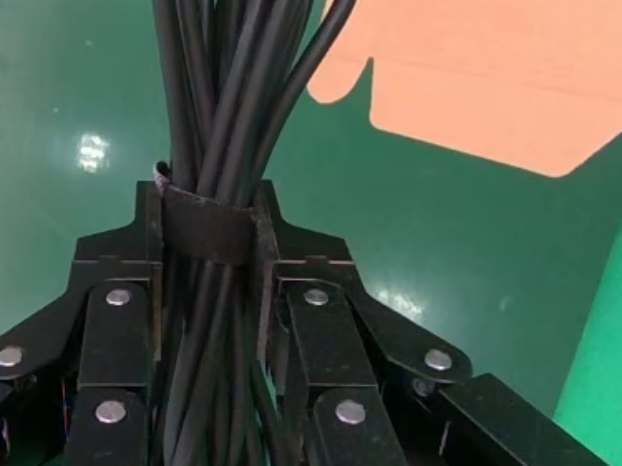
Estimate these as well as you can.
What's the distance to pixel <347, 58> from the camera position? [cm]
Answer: About 53 cm
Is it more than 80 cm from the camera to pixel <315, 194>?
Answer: No
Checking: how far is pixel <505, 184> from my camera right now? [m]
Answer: About 0.50 m
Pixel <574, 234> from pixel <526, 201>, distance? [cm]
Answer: About 4 cm
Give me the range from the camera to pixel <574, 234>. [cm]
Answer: About 47 cm
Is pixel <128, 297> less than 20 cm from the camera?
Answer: Yes
